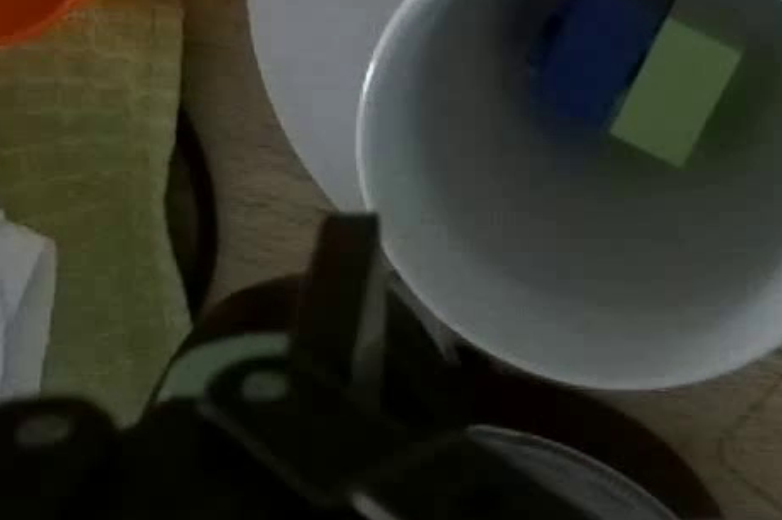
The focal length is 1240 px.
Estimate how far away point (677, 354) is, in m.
0.235
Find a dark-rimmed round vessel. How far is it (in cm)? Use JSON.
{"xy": [636, 451], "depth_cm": 34.9}
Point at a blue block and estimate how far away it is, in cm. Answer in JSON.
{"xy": [601, 36], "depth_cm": 28.6}
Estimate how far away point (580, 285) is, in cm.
25.9
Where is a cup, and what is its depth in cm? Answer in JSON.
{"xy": [613, 241], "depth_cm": 27.6}
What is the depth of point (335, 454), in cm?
10.3
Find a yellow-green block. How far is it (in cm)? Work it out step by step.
Location: (674, 92)
Edge pixels: (644, 153), (707, 35)
Apparent size = √((707 − 644)² + (153 − 35)²) = 134 px
Physical size ≈ 3.1 cm
Distance from the camera = focal length × physical size ÷ apparent size = 1240 × 3.1 ÷ 134 = 28.7 cm
